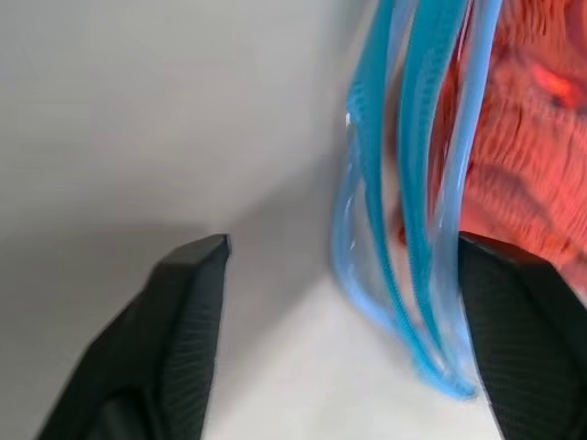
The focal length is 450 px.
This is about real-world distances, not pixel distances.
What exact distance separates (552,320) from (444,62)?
0.184 ft

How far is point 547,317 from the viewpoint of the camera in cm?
6.5

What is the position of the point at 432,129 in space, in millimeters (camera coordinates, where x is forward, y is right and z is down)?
(101, 31, -20)

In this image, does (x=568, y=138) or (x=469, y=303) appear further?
(x=568, y=138)

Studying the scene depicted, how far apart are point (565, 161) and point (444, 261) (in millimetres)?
59

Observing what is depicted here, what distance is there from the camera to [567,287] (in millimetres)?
70

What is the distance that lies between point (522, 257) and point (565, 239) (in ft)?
0.232

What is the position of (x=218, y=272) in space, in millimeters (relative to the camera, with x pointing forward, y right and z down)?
(87, -14, 10)

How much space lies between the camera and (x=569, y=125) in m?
0.125

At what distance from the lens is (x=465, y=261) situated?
0.091 m

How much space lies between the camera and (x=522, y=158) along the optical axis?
12.0 cm

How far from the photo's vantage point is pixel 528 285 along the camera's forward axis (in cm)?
7.1

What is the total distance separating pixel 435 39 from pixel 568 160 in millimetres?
63

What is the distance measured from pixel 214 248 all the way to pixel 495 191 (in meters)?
0.078

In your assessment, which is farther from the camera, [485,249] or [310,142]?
[310,142]

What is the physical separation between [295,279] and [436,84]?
62 millimetres

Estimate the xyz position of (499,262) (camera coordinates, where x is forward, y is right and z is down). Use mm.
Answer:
(79, 36, 7)

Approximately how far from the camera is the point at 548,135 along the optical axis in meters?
0.122

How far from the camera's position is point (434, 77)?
94mm

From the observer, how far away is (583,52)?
0.417 ft
